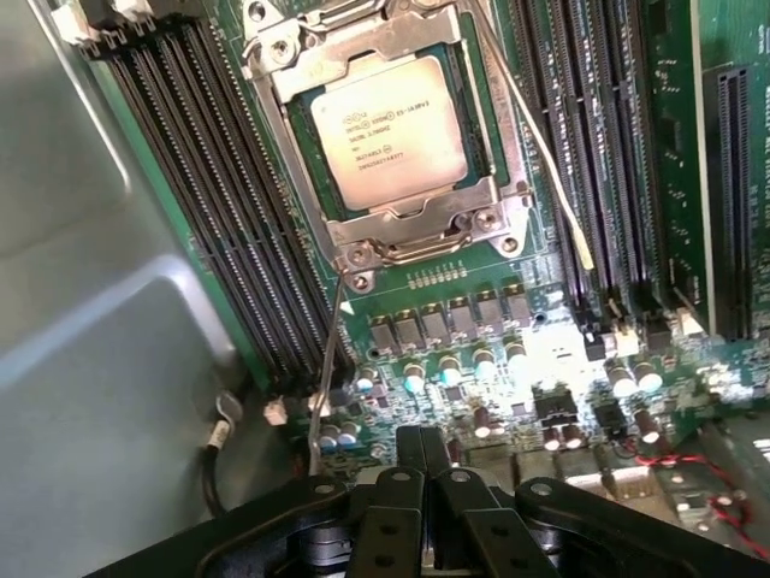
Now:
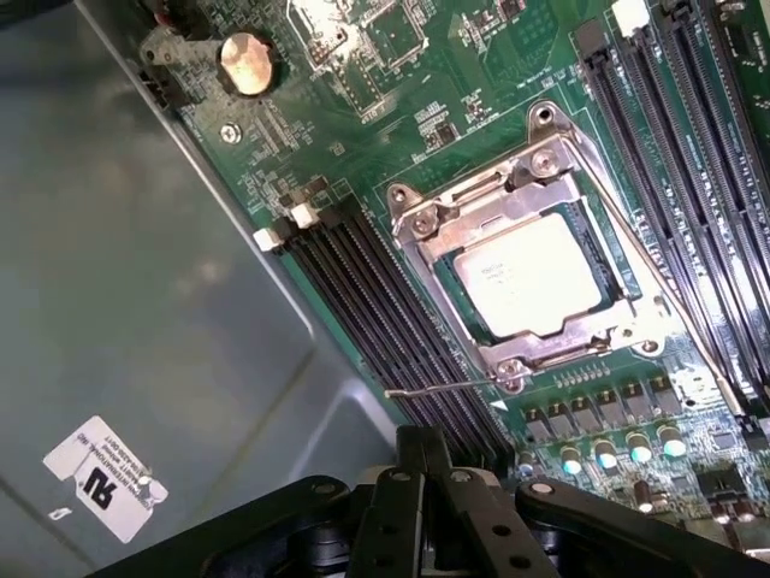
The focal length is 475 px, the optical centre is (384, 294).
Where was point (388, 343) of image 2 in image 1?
[223, 211]
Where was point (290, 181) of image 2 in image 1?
out of view
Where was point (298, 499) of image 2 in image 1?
on the gripper
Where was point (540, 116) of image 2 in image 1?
out of view
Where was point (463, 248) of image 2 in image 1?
[324, 88]
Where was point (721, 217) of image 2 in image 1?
[595, 97]
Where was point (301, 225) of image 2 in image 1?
[120, 8]
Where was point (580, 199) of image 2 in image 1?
[460, 41]
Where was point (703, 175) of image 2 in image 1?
[585, 43]
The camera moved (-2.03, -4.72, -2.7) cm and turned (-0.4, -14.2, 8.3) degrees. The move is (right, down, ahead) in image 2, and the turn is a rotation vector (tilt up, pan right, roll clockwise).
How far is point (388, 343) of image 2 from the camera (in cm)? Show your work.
Same point in image 1: (223, 211)
Lens distortion: small
Corrected for the turn = (223, 211) rotated by (0.4, 14.2, -8.3) degrees = (336, 227)
Shift in y = 227 - 343 = -116 px
Pixels from centre = 227 - 294 = -67 px
Depth = (focal length · move down - pixels from centre · move ahead) / shift = (475 · (-4.72) - (-67) · (-2.7)) / (-116) = (-2242 - 180.9) / (-116) = -2422.9 / (-116) = 20.9 cm
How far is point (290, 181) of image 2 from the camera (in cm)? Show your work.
Same point in image 1: out of view, so can't triangulate
Depth ≈ 18.8 cm
